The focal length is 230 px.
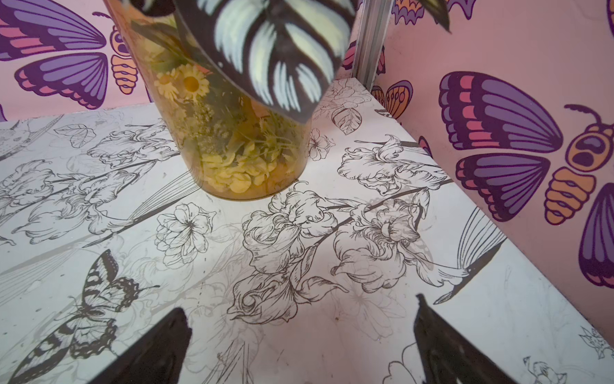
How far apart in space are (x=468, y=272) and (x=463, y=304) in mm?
29

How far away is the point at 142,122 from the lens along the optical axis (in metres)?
0.33

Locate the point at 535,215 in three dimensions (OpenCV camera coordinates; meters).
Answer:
(0.237, 0.023, 0.248)

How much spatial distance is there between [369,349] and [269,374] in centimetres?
7.0

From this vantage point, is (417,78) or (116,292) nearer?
(116,292)

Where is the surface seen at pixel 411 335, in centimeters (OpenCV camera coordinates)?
(7.6, 9.7, 17.4)

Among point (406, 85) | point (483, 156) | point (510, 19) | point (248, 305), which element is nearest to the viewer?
point (248, 305)

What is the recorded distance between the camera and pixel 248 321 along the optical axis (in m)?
0.17

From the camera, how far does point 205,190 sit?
0.813 ft

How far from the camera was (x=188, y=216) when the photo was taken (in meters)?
0.23

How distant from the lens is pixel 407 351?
167 millimetres

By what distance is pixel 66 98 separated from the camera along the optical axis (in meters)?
0.34

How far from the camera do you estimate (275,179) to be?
241 mm

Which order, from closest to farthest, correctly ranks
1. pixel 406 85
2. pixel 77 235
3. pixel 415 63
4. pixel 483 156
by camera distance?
pixel 77 235
pixel 483 156
pixel 415 63
pixel 406 85

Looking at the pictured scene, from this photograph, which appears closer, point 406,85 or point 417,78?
point 417,78

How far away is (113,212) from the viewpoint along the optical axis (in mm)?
228

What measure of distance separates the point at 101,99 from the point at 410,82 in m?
0.50

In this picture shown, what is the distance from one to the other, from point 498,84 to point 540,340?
0.23 m

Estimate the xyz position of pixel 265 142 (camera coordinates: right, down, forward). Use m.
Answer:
(-0.038, -0.042, 0.210)

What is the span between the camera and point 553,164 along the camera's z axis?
22.5 centimetres

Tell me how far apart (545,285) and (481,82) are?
20.2 cm

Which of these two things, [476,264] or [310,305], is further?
[476,264]

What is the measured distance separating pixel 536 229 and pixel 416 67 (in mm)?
249
